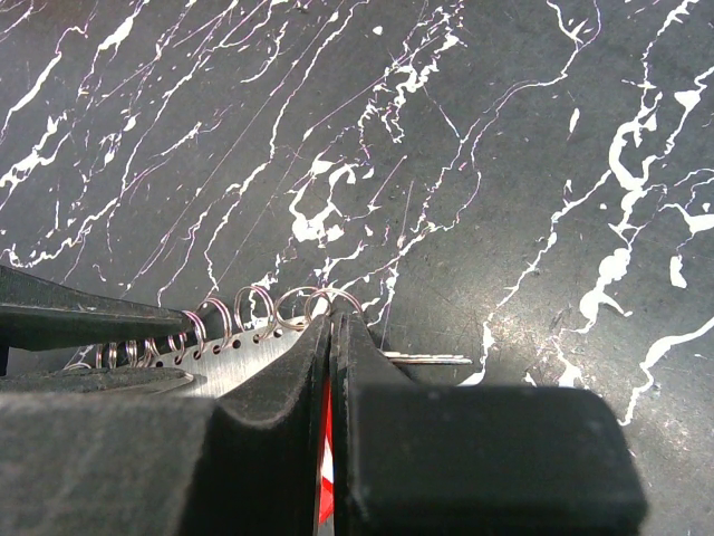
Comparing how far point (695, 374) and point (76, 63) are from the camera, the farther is point (76, 63).
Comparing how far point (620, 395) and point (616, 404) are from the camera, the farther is point (620, 395).
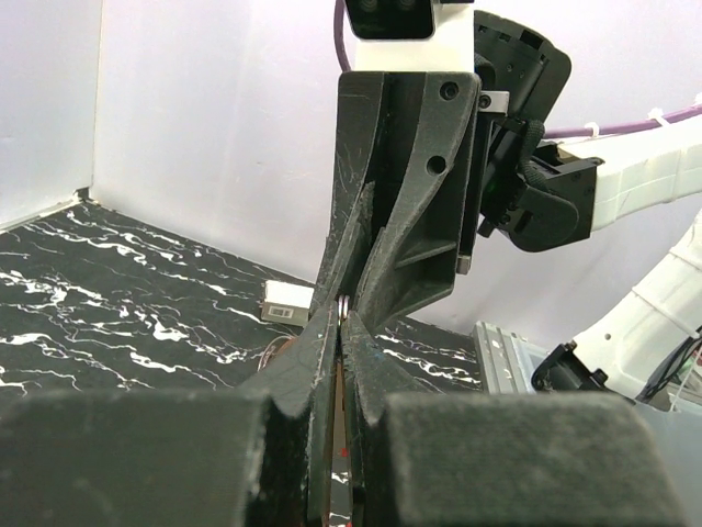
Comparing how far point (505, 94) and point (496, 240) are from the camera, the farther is point (496, 240).
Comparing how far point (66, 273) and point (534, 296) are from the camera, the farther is point (534, 296).
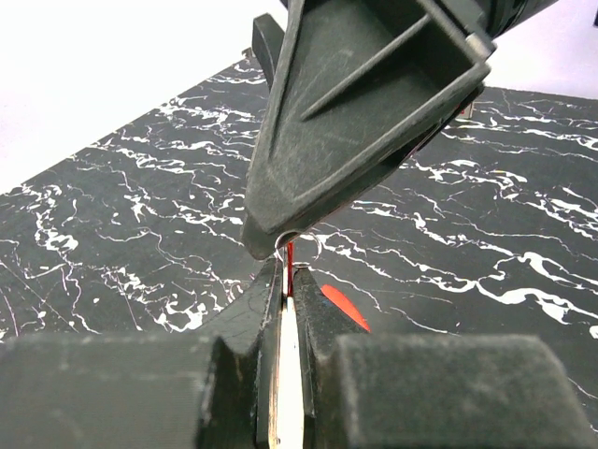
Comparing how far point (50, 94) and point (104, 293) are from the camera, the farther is point (50, 94).
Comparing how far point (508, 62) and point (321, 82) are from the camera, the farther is point (508, 62).
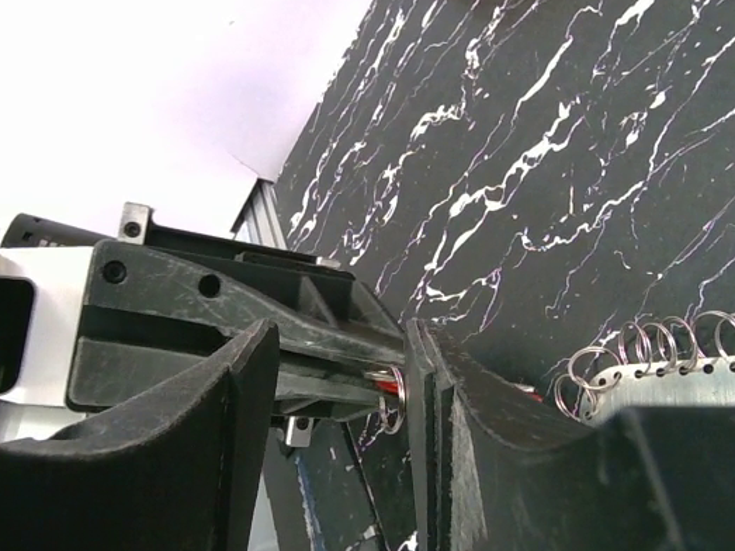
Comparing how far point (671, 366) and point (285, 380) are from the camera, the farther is point (671, 366).
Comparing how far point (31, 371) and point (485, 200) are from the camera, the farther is point (485, 200).
